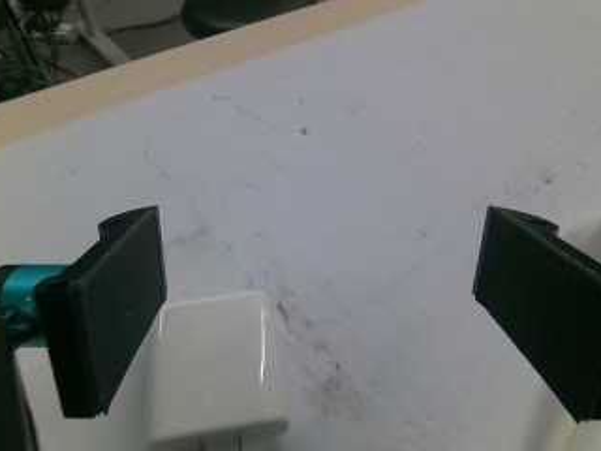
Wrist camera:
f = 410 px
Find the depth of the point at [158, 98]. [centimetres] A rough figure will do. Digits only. 28
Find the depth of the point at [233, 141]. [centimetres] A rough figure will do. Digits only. 25
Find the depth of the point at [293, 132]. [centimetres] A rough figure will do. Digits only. 26
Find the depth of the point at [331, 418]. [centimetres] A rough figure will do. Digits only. 16
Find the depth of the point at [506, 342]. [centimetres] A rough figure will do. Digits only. 18
